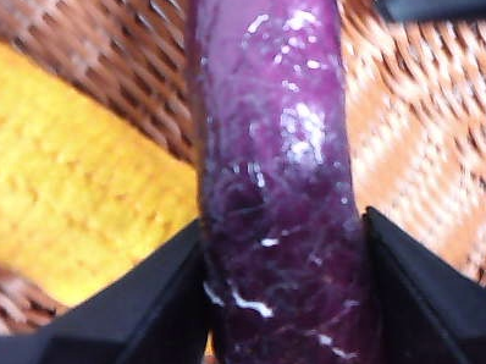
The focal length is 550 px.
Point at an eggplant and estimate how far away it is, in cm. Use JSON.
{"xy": [288, 287], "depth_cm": 9.2}
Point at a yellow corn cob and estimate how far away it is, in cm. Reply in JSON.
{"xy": [15, 167], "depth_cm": 16.1}
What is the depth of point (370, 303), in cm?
9.8
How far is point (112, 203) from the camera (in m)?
0.169
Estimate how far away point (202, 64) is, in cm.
9.7
